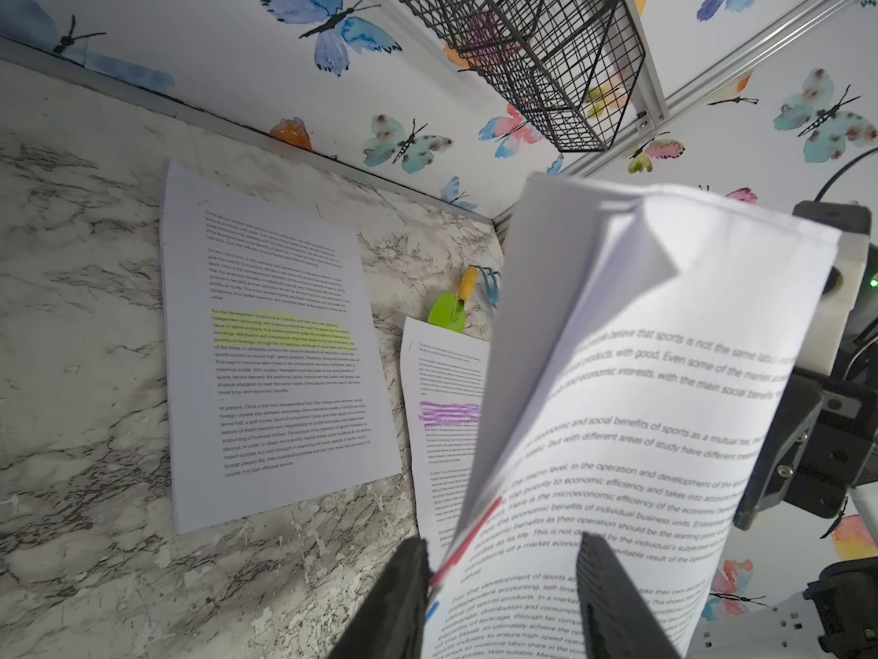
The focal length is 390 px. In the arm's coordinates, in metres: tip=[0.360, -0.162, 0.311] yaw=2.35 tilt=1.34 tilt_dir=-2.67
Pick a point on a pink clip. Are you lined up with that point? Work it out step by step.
Pink clip: at (453, 558)
Going straight down, the gripper lands at: (112, 640)
Gap right in the picture ~ 0.008 m
Gap up in the picture ~ 0.004 m
Picture right, in the arm's axes = (cos(yaw), sin(yaw)) = (cos(2.35), sin(2.35)) = (-0.703, 0.711)
Picture up, in the arm's axes = (-sin(yaw), cos(yaw)) = (-0.711, -0.703)
Move = gap right * picture right + gap up * picture up = 0.008 * (-0.703, 0.711) + 0.004 * (-0.711, -0.703) = (-0.008, 0.003) m
Goal = tip + move = (0.360, -0.162) + (-0.008, 0.003) = (0.352, -0.159) m
Length of the move = sqrt((-0.008)**2 + 0.003**2) = 0.009 m
Lined up (within 0.02 m)? 0.009 < 0.02, so yes
